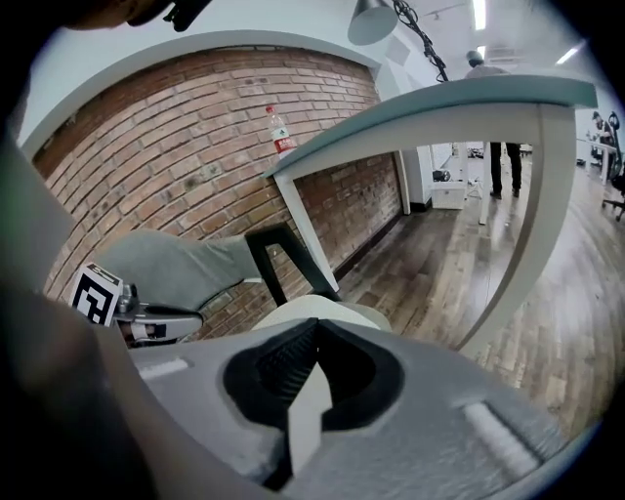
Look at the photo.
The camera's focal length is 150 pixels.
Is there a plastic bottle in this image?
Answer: Yep
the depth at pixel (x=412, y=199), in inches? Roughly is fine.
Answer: About 51 inches
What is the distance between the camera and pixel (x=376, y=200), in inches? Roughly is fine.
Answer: About 42 inches
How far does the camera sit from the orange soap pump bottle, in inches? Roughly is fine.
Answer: Orange soap pump bottle not found
